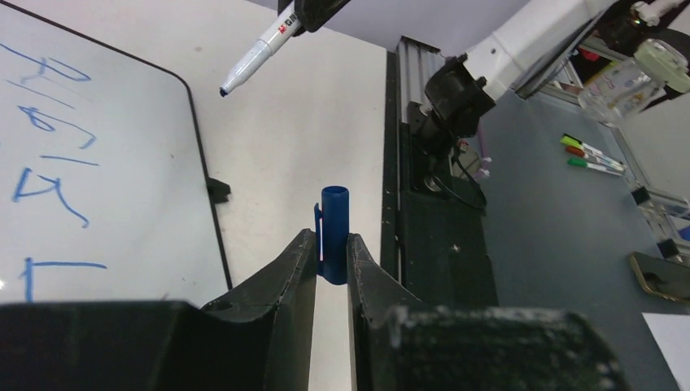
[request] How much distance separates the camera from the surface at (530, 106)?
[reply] 76.3 cm
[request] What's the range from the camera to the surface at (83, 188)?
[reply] 29.0 cm
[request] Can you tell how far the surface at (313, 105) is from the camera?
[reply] 55.8 cm
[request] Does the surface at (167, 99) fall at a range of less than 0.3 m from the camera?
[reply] No
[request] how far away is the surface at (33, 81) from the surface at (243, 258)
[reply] 25.3 cm
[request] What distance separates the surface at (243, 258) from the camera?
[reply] 39.1 cm
